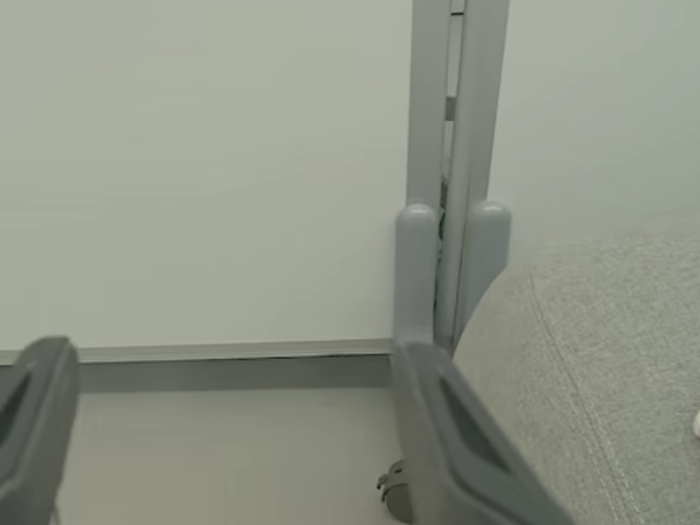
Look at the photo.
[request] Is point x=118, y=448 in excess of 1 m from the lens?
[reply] No.
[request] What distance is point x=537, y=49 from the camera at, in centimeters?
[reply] 73.1 cm.
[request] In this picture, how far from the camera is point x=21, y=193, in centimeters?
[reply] 75.3 cm.
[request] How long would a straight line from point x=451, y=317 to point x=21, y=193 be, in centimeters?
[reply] 45.5 cm.
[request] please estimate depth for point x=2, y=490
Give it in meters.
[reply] 0.079 m.
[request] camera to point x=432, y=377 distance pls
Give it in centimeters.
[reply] 10.4 cm.
